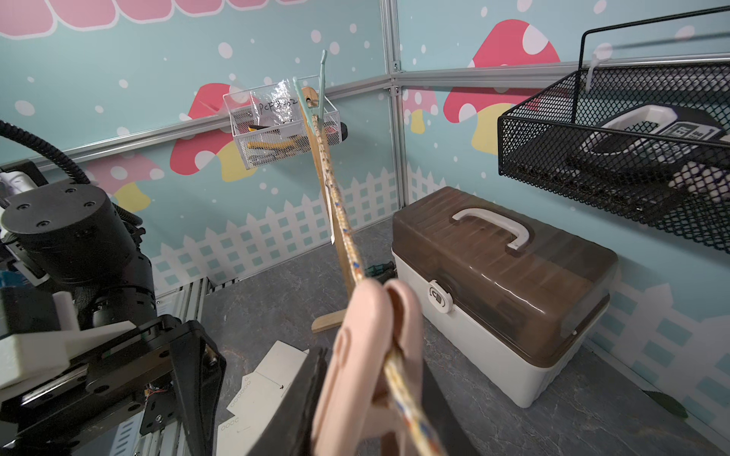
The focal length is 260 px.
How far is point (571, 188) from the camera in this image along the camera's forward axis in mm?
286

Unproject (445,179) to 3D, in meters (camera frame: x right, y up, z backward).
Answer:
(0.253, 0.114, -0.753)

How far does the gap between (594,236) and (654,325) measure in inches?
5.79

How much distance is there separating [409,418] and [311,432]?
29mm

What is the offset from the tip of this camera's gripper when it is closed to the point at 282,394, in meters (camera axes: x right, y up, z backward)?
(-0.147, -0.256, -0.389)

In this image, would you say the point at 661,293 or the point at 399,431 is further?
the point at 661,293

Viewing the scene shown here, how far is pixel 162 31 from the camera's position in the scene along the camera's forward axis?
55.2 cm

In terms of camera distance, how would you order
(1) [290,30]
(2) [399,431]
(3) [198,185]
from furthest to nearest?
(3) [198,185], (1) [290,30], (2) [399,431]

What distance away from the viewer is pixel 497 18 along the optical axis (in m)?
0.474

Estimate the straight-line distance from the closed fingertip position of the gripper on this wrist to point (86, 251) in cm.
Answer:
24.0

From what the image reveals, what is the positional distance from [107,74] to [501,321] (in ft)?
2.858

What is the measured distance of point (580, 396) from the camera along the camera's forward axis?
410mm

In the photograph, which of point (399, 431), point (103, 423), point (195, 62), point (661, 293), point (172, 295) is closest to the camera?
point (399, 431)

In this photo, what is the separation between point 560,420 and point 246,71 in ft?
2.966

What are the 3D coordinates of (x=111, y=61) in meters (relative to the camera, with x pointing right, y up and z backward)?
(-0.524, 0.314, -0.538)

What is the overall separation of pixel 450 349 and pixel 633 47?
20.09 inches

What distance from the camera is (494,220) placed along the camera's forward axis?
452 millimetres

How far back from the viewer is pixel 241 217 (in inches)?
30.66

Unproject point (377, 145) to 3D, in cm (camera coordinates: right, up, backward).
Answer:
(6.2, 24.2, -87.5)

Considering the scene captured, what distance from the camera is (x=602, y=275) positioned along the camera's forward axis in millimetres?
329

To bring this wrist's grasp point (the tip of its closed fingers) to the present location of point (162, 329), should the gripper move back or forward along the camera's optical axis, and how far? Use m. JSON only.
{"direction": "forward", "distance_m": 0.111}

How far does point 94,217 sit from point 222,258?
66.1 cm

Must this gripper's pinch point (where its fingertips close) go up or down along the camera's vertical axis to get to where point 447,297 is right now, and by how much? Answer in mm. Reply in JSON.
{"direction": "down", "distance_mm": 68}

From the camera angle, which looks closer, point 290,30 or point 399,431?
point 399,431

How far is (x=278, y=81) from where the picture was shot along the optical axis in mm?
678

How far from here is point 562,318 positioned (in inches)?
11.82

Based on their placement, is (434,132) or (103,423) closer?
(103,423)
